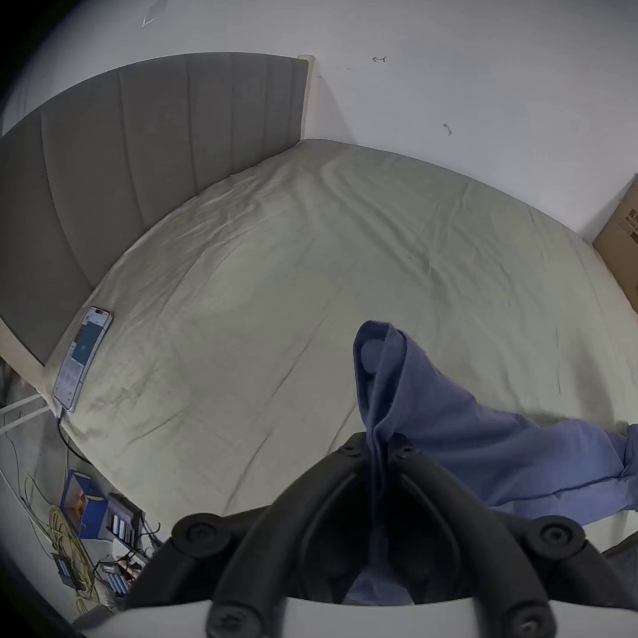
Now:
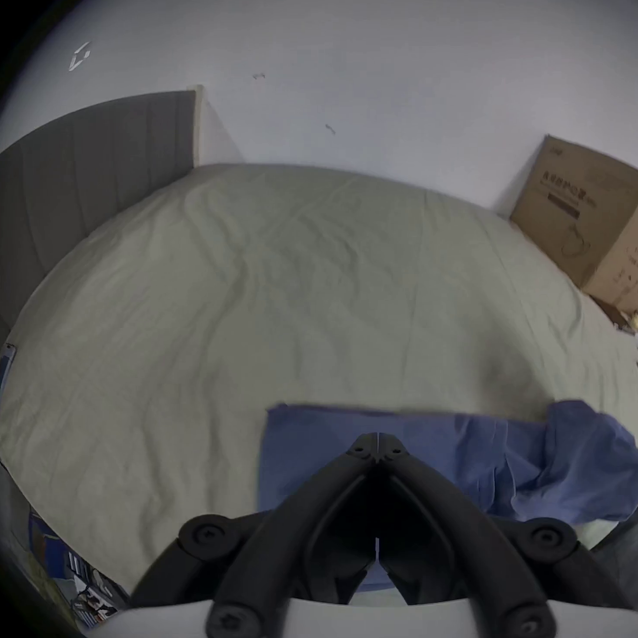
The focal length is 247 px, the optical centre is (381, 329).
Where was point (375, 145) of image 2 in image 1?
[487, 153]
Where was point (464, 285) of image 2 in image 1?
[579, 319]
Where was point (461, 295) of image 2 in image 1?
[578, 328]
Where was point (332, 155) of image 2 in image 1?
[445, 153]
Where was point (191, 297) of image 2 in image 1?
[393, 295]
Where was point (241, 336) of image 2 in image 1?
[457, 344]
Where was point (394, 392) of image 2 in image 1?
[555, 401]
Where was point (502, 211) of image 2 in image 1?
[587, 237]
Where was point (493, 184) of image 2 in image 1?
[584, 210]
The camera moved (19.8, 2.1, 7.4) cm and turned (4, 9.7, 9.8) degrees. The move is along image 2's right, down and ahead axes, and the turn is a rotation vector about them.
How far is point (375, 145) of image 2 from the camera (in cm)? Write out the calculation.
Match in image 1: (487, 153)
Lens distortion: too large to triangulate
Depth ~ 82.9 cm
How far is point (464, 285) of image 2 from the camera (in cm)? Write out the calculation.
Match in image 1: (579, 319)
Lens distortion: too large to triangulate
Depth ~ 42.2 cm
